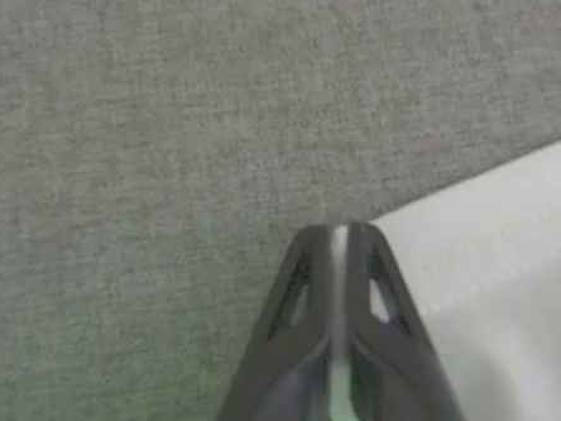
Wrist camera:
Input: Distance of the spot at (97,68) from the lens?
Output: around 121 mm
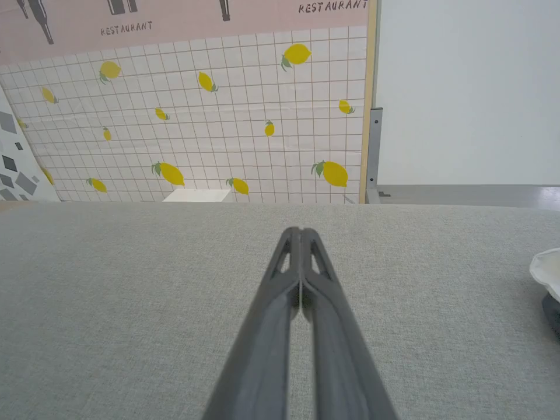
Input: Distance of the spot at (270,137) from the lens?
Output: around 922 mm
